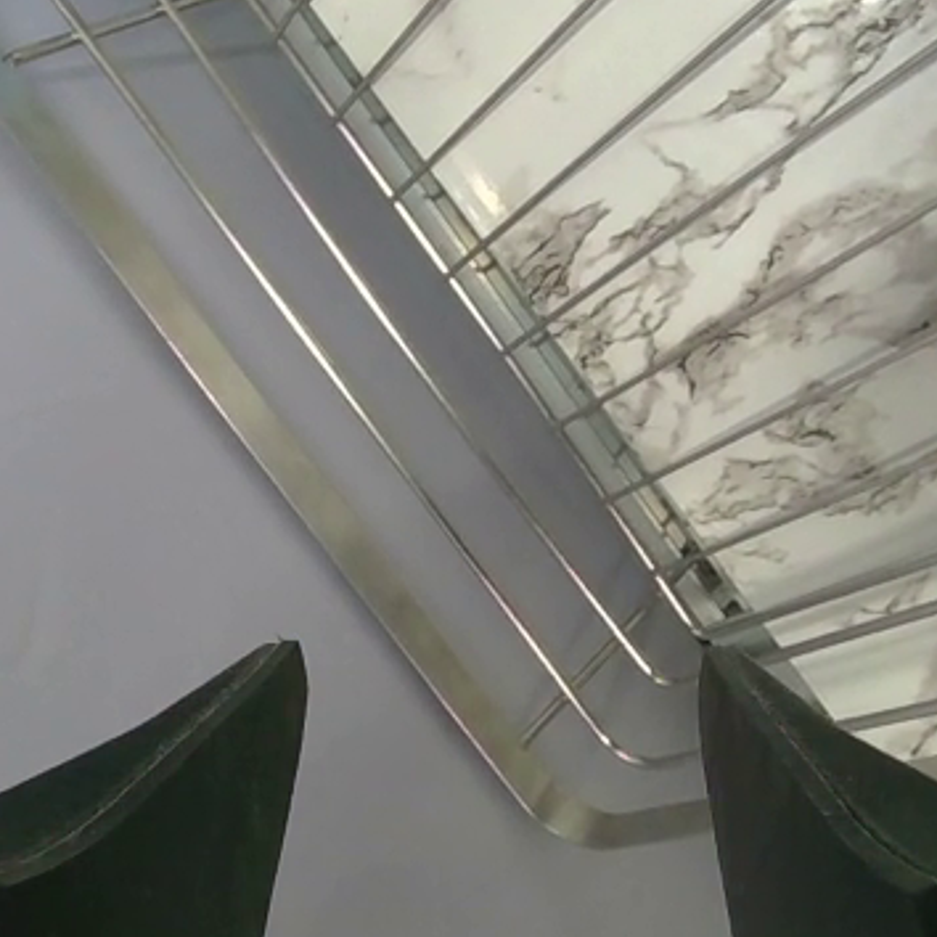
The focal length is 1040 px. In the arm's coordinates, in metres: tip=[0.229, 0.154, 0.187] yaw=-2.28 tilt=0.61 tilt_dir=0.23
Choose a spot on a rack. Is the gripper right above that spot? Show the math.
Rack: pixel (610, 514)
Spot straight below the gripper: (837, 328)
Offset right in the picture ≈ -0.067 m
Offset up in the picture ≈ -0.077 m
Picture right, in the arm's axes = (cos(yaw), sin(yaw)) = (cos(-2.28), sin(-2.28)) = (-0.651, -0.759)
Picture up, in the arm's axes = (-sin(yaw), cos(yaw)) = (0.759, -0.651)
Move = offset right * picture right + offset up * picture up = -0.067 * (-0.651, -0.759) + (-0.077) * (0.759, -0.651) = (-0.015, 0.101) m
Goal = tip + move = (0.229, 0.154) + (-0.015, 0.101) = (0.214, 0.255) m
Distance to move = sqrt((-0.015)^2 + 0.101^2) = 0.102 m
Lined up (within 0.02 m)? 0.102 >= 0.02, so no
